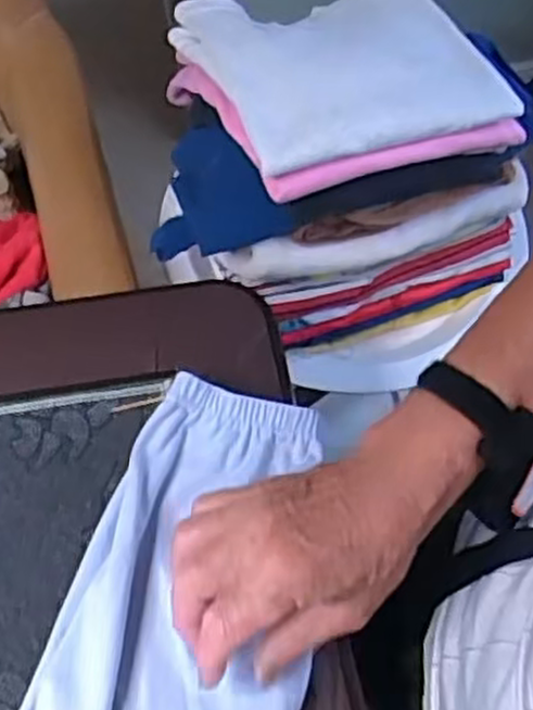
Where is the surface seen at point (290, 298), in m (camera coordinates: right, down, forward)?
(0.022, -0.055, 0.785)

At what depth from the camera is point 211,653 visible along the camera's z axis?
0.452 meters

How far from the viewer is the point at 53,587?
0.543m

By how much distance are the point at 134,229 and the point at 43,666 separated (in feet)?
3.664

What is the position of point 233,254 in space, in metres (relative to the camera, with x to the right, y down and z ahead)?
(-0.029, -0.090, 0.730)

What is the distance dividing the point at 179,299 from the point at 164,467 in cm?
14.6

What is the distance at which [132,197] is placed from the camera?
1.517 meters

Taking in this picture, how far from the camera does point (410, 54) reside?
720 mm

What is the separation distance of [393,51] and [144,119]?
849 millimetres

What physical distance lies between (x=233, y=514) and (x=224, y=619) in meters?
0.055

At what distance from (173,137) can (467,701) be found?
1.245 meters

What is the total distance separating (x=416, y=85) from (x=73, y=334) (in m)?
0.353

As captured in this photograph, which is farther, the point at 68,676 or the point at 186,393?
the point at 186,393

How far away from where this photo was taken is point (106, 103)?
56.32 inches

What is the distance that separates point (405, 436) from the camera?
0.473m

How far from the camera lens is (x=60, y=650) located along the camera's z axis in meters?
0.515

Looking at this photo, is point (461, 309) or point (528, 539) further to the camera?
point (461, 309)

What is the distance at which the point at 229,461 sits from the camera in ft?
1.873

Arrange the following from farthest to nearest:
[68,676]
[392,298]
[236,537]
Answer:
[392,298], [68,676], [236,537]

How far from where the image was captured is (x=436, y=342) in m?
0.884

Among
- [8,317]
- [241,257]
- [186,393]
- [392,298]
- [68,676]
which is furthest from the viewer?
[392,298]

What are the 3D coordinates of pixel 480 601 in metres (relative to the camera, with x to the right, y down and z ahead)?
(0.126, 0.144, 0.517)

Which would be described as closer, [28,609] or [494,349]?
[494,349]
